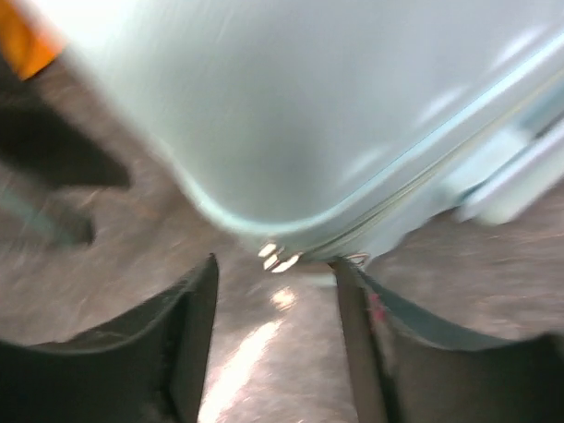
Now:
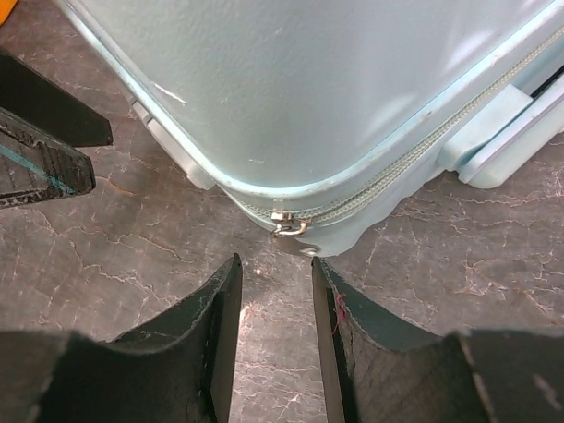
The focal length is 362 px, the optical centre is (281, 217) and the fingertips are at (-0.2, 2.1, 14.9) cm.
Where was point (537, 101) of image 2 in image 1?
[537, 141]
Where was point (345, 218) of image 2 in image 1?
[341, 251]
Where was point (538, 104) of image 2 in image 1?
[538, 145]
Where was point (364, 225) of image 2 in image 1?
[367, 256]
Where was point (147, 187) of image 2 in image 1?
[169, 211]
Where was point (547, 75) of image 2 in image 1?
[549, 118]
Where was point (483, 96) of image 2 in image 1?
[473, 140]
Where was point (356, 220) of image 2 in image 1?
[354, 252]
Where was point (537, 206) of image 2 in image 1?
[552, 242]
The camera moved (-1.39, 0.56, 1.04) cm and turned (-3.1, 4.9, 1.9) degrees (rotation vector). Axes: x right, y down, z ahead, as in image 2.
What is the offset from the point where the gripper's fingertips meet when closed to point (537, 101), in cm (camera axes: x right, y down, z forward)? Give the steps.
In image 1: (537, 141)
Lens distortion: small
Corrected for the turn = (537, 141) rotated by (3.1, -4.9, -1.9) degrees = (493, 117)
Parallax in x = 493 - 537 = -44 px
Pixels from centre = 493 - 281 = 212 px
Depth = (focal length · move right - pixels from centre · move ahead) / parallax = (362 · (-1.39) - 212 · 1.04) / (-44) = (-503.18 - 220.48) / (-44) = -723.66 / (-44) = 16.4 cm
Right of the camera ≈ 11.8 cm
Down from the camera ≈ -5.3 cm
From the fingertips = (right, down, depth) - fingertips = (11.8, -5.3, 16.4) - (-0.2, 2.1, 14.9) = (12.0, -7.4, 1.5) cm
Would the fingertips close on that exact spot? no
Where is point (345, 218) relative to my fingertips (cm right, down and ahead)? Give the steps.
In image 1: (341, 251)
Lens distortion: small
Corrected for the turn = (341, 251) rotated by (3.1, -4.9, -1.9) degrees = (310, 230)
Parallax in x = 310 - 345 = -35 px
Pixels from centre = 310 - 281 = 29 px
Depth = (focal length · move right - pixels from centre · move ahead) / parallax = (362 · (-1.39) - 29 · 1.04) / (-35) = (-503.18 - 30.16) / (-35) = -533.34 / (-35) = 15.2 cm
Right of the camera = (x - centre x) · depth / focal length = (345 - 281) · 15.2 / 362 = 2.7 cm
Down from the camera = (y - centre y) · depth / focal length = (218 - 217) · 15.2 / 362 = 0.0 cm
From the fingertips = (right, down, depth) - fingertips = (2.7, 0.0, 15.2) - (-0.2, 2.1, 14.9) = (2.9, -2.1, 0.3) cm
Would the fingertips close on that exact spot? no
